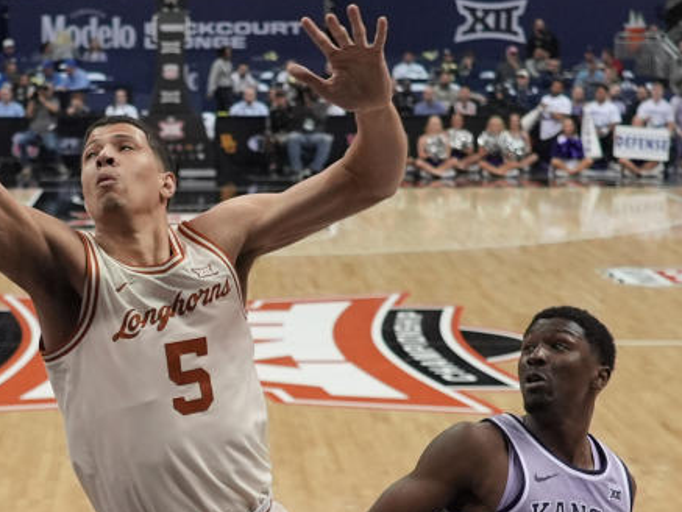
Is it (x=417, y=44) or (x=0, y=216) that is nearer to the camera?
(x=0, y=216)

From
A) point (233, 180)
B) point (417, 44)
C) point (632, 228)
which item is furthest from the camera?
point (417, 44)

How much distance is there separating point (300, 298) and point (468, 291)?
1512 mm

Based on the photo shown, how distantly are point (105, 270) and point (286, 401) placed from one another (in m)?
6.66

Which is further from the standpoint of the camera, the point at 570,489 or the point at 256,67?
the point at 256,67

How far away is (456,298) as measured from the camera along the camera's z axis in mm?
13492

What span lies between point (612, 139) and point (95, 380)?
830 inches

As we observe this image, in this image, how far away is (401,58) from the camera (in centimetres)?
2669

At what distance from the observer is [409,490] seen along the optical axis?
3.47 meters

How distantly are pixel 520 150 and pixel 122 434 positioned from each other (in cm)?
2026

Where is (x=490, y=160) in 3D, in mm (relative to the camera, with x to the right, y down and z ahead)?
(2159, -1383, 23446)

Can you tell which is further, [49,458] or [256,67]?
[256,67]

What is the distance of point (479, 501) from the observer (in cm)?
350

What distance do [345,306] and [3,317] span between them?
2.75 meters

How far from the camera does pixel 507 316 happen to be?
1282 centimetres

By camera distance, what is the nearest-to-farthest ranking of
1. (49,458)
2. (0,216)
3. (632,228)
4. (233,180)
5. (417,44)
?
(0,216) < (49,458) < (632,228) < (233,180) < (417,44)

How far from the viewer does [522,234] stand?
17.5m

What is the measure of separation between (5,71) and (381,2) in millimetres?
6570

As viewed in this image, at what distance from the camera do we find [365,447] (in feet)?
30.1

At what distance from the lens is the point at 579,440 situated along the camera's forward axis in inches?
143

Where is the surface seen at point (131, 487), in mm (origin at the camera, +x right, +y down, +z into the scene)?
(-465, 516, 3537)

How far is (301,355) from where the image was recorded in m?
11.5

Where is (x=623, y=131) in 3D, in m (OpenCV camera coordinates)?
(4.08, -1.79, 23.64)
